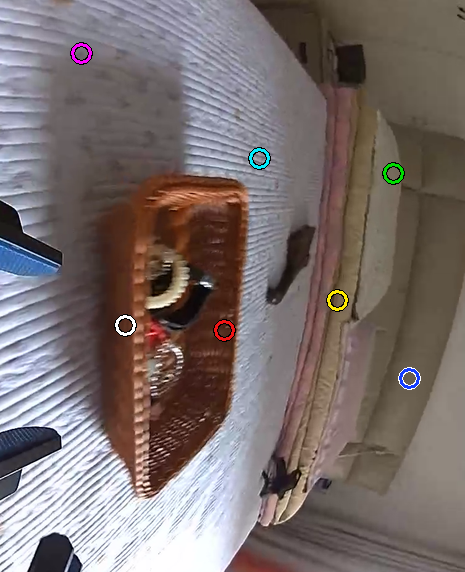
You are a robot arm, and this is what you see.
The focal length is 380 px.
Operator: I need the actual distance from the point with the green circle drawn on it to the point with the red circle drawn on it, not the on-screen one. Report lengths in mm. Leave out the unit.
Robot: 1062
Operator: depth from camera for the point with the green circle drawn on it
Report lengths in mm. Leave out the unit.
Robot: 1200
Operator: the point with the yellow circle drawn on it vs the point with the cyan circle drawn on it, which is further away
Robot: point with the yellow circle drawn on it
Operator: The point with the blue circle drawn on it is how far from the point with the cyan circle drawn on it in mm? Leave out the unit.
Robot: 1545
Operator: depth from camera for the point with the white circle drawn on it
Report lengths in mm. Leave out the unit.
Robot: 271
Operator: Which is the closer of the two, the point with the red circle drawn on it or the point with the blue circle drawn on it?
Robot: point with the red circle drawn on it
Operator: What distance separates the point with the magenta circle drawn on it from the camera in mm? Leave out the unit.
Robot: 229
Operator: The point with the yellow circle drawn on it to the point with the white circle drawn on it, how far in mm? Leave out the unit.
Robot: 1040
